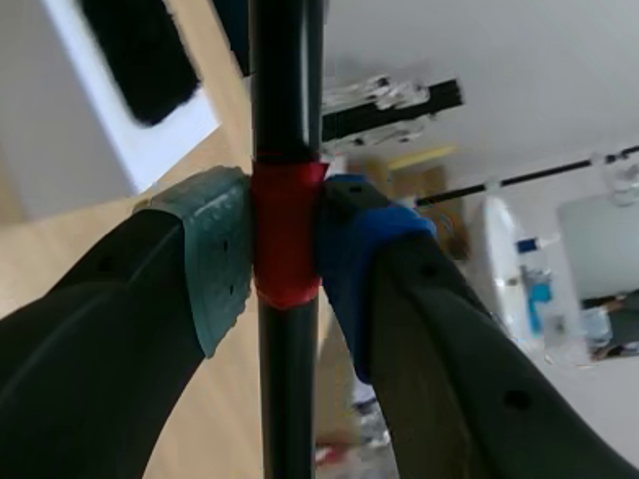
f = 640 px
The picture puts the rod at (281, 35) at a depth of 0.11 metres.
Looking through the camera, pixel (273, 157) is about 0.12 metres away.
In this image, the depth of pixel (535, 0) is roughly 1.77 metres.
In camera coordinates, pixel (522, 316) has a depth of 2.49 metres.
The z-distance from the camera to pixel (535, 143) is 2.49 metres.
